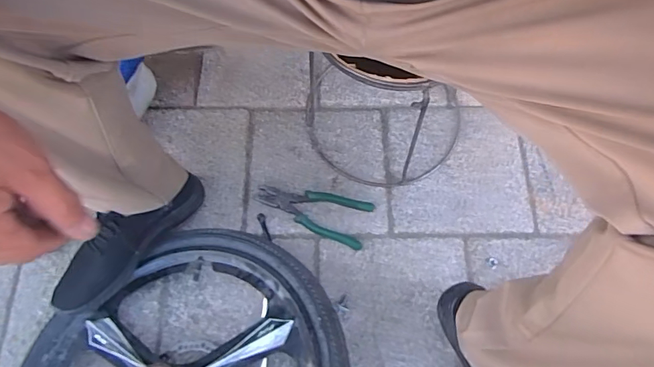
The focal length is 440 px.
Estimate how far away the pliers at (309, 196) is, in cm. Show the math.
Edge pixels: (255, 198), (375, 208)
Physical size parallel to the image plane ≈ 20.7 cm
Apparent size = √((375 − 255)² + (208 − 198)²) = 120 px
Depth = focal length × physical size ÷ apparent size = 440 × 20.7 ÷ 120 = 75.9 cm
